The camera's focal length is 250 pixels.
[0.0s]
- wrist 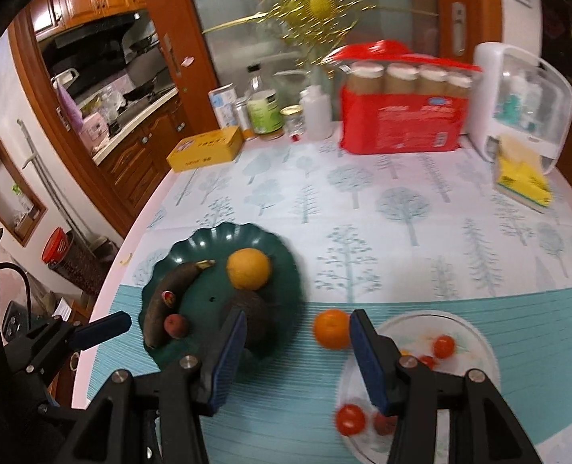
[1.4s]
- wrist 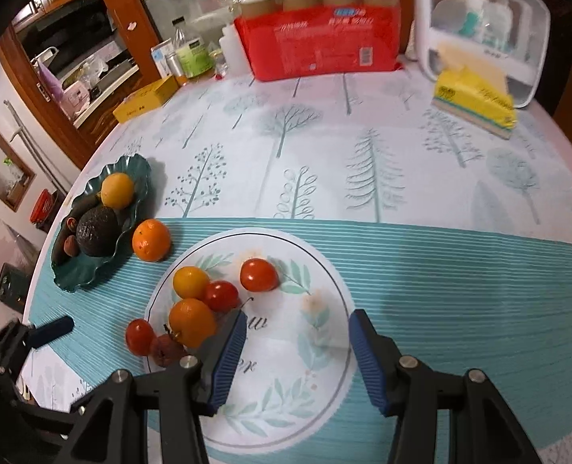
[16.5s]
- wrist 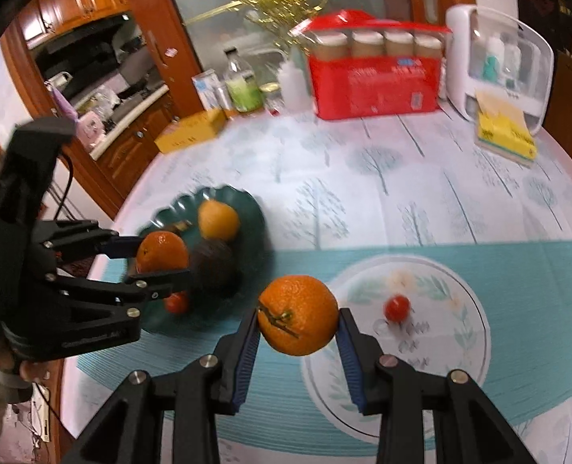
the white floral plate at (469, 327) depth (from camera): 18.5cm
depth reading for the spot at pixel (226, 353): 8.4cm
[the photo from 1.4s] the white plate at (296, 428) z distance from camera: 13.7cm
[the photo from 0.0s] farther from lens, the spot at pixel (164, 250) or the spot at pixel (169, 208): The spot at pixel (169, 208)
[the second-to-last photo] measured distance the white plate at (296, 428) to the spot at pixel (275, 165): 26.1cm
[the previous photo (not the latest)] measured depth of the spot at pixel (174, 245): 24.7cm
